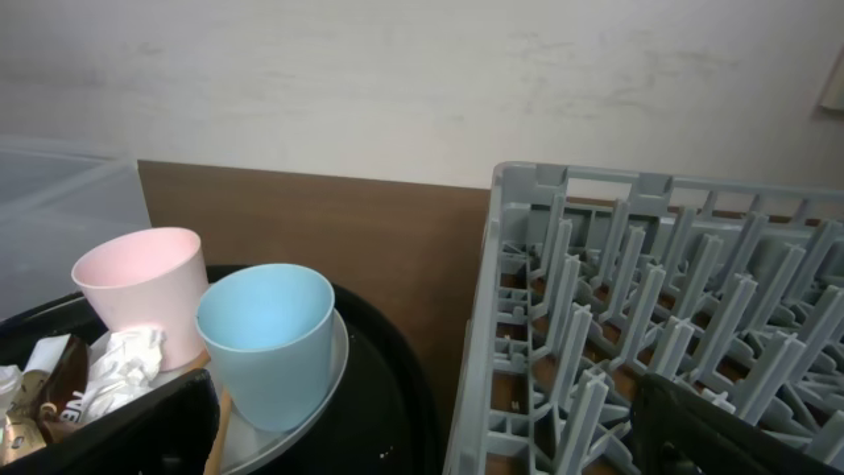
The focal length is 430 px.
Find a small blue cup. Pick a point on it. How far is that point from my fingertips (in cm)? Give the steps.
Where the fingertips would meet: pixel (417, 393), depth ≈ 9.5 cm
Small blue cup: pixel (265, 321), depth ≈ 27.9 cm
Ahead = object depth − fingertip depth = 27.9 − 9.5 = 18.4 cm
Right of the fingertips ≈ -9.9 cm
Down from the fingertips ≈ 2.1 cm
Straight-line distance = √(ahead² + right² + down²) = √(18.4² + (-9.9)² + 2.1²) = 21.0 cm
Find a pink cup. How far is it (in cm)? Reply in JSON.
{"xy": [129, 263], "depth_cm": 30.8}
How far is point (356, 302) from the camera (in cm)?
35.2
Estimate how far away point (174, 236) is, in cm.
31.4
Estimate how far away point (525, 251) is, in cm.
44.4
